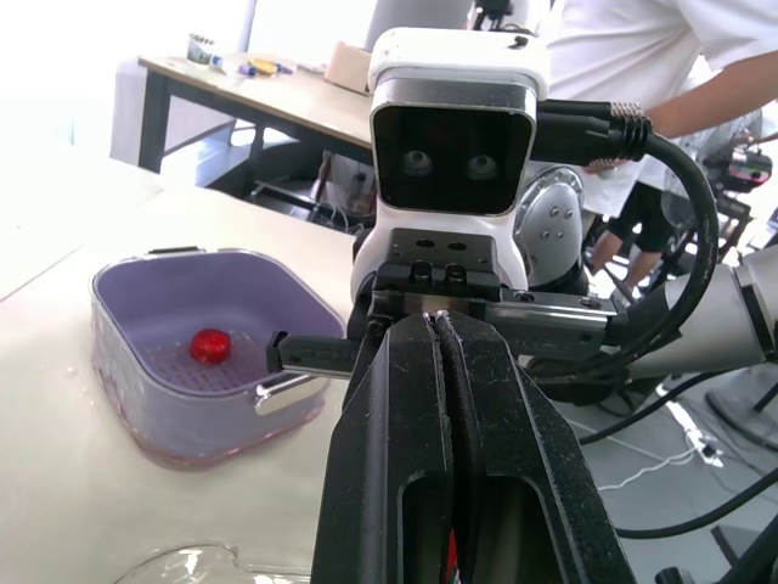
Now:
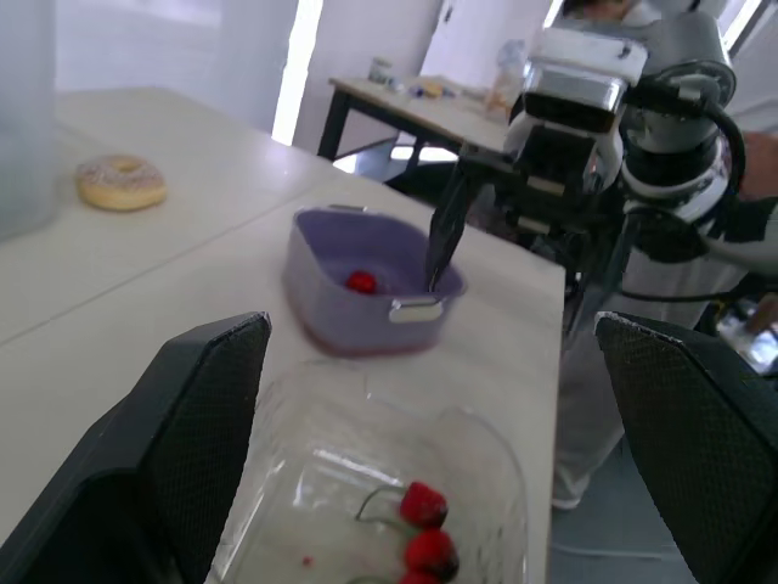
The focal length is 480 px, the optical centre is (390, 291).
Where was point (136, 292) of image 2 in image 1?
out of view
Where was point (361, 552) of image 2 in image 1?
out of view
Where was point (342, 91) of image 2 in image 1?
[157, 75]
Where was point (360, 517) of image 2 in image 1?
out of view
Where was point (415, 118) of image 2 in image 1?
[250, 102]
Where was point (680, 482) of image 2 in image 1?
on the gripper
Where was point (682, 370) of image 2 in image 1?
on the gripper
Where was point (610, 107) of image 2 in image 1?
moved
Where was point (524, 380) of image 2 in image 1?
hidden
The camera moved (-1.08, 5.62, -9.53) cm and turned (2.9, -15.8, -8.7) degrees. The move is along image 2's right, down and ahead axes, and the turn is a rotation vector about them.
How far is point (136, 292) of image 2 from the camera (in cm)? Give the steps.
Same point in image 1: out of view, so can't triangulate
Depth by eye ≈ 39.7 cm
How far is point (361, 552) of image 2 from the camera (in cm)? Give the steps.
Same point in image 1: out of view, so can't triangulate
Depth by eye ≈ 27.8 cm
